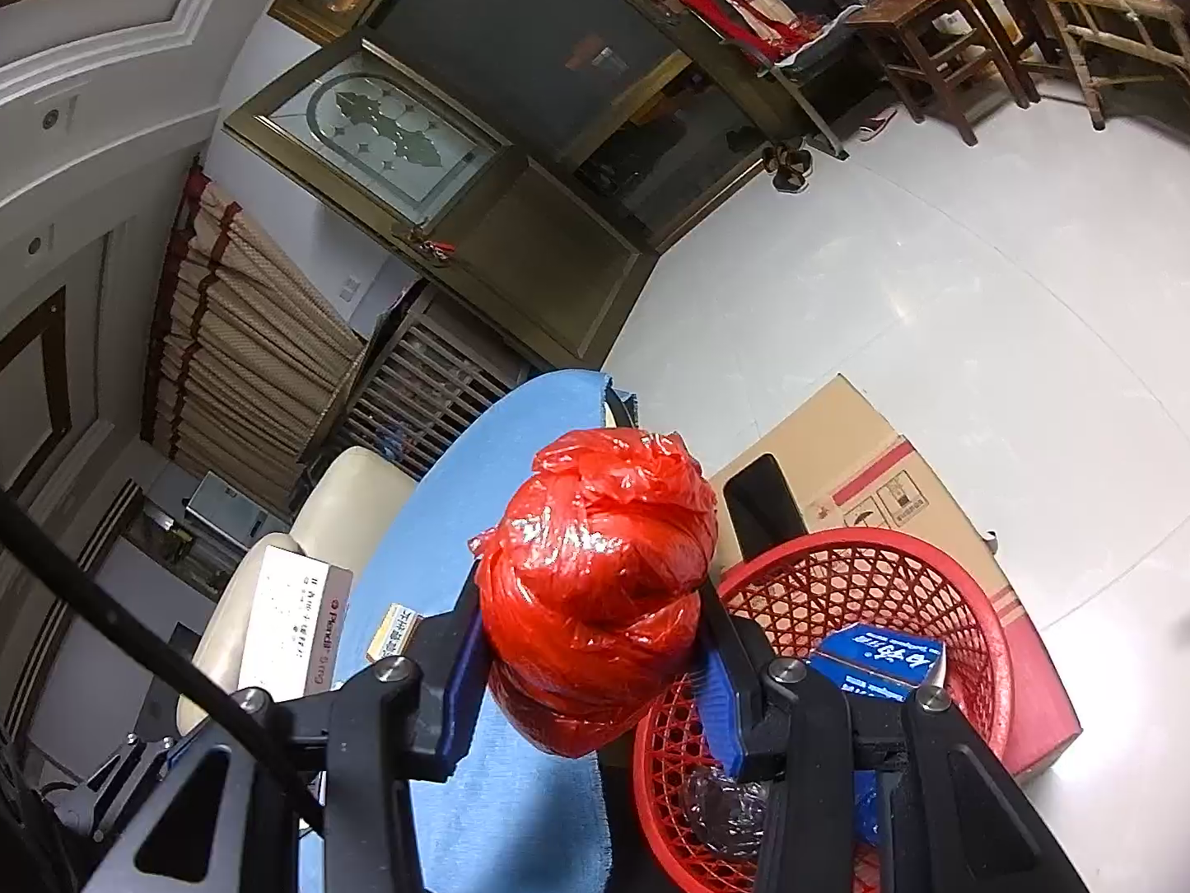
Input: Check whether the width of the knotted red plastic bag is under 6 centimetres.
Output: yes
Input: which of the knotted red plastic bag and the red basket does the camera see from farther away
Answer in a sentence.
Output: Of the knotted red plastic bag and the red basket, the one with the larger depth is the red basket.
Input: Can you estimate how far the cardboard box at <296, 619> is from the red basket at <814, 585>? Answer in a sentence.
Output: A string stretched from the red basket at <814, 585> to the cardboard box at <296, 619> would measure 31.4 centimetres.
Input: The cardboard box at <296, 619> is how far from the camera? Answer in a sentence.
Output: The cardboard box at <296, 619> is at a depth of 16.6 centimetres.
